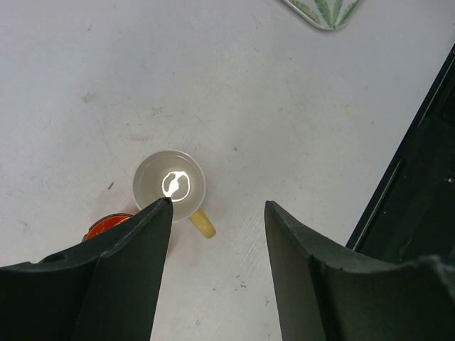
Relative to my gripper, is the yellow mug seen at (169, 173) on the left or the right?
Going by the photo, left.
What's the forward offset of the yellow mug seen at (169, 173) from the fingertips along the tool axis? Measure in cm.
The yellow mug seen at (169, 173): 17.0 cm.
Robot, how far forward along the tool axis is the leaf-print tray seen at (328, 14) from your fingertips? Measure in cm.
Roughly 38.8 cm ahead of the tips.
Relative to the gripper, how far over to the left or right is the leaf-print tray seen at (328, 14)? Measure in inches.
Something like 6.3 in to the right.
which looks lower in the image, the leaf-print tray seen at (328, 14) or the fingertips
In the image, the fingertips appear lower than the leaf-print tray seen at (328, 14).
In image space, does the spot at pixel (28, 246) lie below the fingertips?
Yes.
